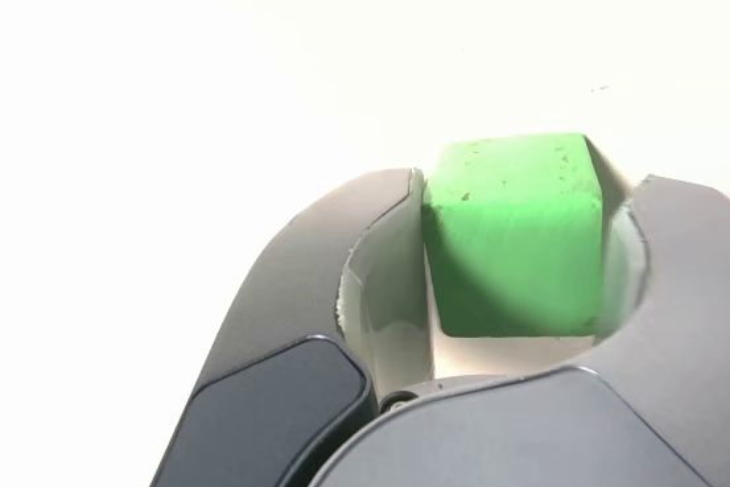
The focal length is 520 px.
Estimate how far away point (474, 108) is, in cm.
14.2
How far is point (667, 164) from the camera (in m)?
0.135
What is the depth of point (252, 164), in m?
0.166
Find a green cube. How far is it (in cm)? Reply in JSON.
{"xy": [511, 205], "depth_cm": 10.6}
